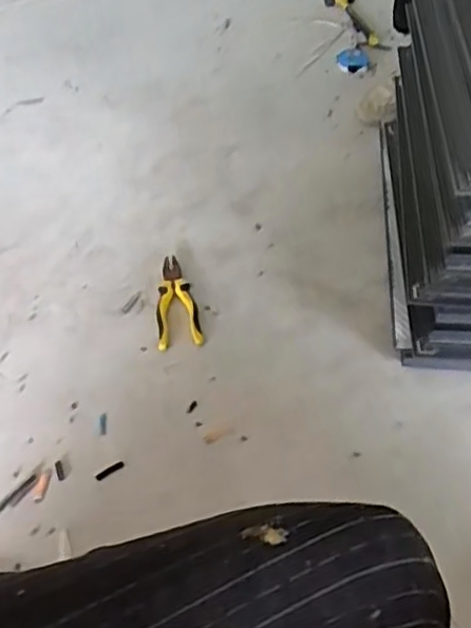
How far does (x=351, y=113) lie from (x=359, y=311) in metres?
0.507

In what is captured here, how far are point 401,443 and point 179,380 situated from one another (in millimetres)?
332

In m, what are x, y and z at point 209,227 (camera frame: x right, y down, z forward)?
(-0.049, -0.163, 1.271)

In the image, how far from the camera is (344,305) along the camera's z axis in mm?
1108

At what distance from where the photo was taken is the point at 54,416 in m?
0.987

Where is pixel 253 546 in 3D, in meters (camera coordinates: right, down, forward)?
(0.009, 0.114, 0.334)

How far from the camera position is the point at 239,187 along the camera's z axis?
137.2 centimetres

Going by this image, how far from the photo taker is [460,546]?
2.756 ft

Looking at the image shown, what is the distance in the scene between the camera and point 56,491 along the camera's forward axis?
0.921 meters

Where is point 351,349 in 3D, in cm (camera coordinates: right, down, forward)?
(17.9, 5.5, 105.4)

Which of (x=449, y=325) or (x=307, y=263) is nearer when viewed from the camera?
(x=449, y=325)

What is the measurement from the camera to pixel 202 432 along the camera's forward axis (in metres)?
0.968

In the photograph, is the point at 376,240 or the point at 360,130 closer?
the point at 376,240

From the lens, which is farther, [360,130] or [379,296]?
[360,130]

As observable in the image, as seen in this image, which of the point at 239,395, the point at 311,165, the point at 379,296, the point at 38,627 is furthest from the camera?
the point at 311,165

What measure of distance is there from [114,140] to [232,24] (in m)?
0.625

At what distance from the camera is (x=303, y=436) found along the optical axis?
954mm

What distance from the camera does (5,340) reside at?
1.091 meters

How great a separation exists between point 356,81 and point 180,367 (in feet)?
2.721

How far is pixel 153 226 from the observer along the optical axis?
3.964 ft

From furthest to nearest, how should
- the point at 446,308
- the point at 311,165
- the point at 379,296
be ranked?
the point at 311,165 > the point at 379,296 > the point at 446,308

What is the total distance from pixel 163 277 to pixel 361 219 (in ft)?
1.208

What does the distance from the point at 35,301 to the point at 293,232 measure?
46.5 cm
